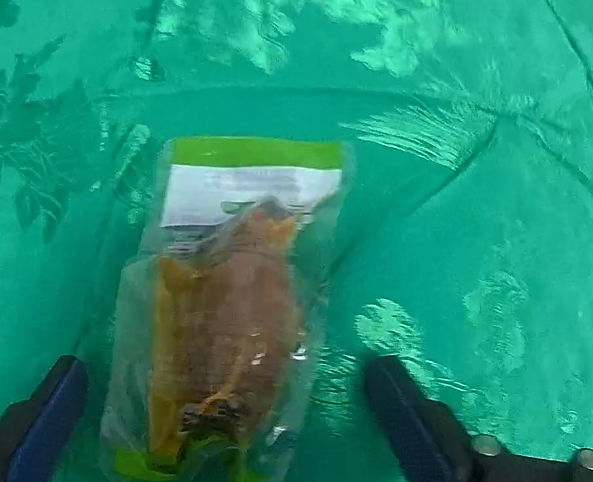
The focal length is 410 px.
[INFO] direct distance the green-topped snack pouch at (223, 315)–the spot at pixel (167, 367): 2.0 cm.
[INFO] camera-to-spot at pixel (346, 115) distance: 15.6 cm.
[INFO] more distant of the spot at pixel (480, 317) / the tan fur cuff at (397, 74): Not visible.
[INFO] the spot at pixel (10, 39) / the spot at pixel (396, 83) distance: 22.0 cm.
